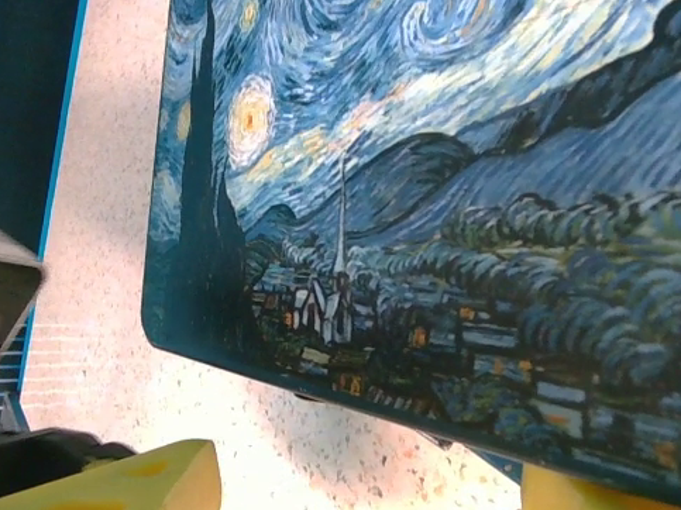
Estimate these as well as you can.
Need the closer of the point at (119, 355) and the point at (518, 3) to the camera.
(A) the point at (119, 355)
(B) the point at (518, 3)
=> (B) the point at (518, 3)
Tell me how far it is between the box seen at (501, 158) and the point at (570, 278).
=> 2.1 centimeters.
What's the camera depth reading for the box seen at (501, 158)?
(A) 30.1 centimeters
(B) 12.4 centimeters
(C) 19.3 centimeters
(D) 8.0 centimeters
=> (D) 8.0 centimeters
